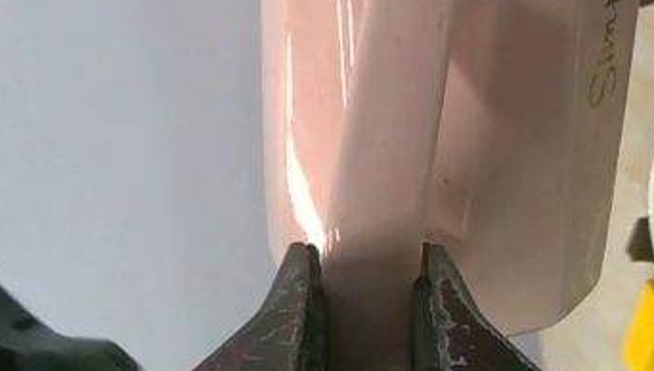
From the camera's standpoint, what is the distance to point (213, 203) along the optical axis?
0.713 metres

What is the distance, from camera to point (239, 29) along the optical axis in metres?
0.706

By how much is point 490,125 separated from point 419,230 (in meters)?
0.026

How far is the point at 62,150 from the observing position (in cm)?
69.2

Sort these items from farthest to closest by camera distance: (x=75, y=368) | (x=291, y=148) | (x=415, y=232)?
1. (x=75, y=368)
2. (x=291, y=148)
3. (x=415, y=232)

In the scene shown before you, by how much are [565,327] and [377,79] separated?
0.573 metres

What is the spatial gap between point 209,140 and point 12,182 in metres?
0.158

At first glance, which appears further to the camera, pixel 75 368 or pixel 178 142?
pixel 178 142

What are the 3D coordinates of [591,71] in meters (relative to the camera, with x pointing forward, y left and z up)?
(0.136, -0.045, 0.019)

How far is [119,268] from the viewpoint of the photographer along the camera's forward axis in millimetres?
705

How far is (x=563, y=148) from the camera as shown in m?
0.140

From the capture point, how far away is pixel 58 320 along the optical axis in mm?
702

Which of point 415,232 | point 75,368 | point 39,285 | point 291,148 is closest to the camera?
point 415,232

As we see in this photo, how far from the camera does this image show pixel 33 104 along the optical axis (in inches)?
27.00

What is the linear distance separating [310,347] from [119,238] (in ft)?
2.068

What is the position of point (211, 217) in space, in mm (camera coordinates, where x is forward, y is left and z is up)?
(714, 96, -26)

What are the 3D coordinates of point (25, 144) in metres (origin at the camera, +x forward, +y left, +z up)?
(0.687, 0.240, 0.034)

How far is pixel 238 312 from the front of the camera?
723mm

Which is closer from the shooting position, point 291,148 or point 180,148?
point 291,148

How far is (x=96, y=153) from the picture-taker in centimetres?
69.6

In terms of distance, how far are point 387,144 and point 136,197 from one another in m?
0.604

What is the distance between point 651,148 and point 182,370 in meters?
0.434
